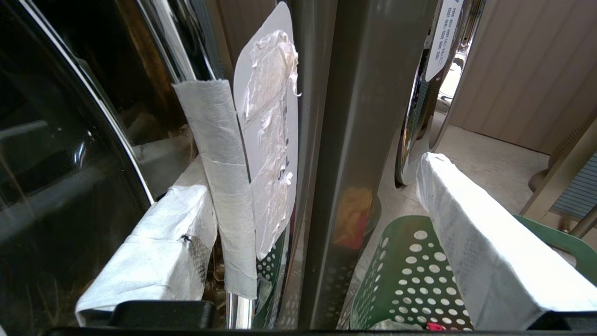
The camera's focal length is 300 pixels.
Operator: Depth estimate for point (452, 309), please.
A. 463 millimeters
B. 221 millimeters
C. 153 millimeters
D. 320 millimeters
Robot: A
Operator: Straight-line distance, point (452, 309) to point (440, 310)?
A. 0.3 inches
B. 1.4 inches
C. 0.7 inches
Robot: C
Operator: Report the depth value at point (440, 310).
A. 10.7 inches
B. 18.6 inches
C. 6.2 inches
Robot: B
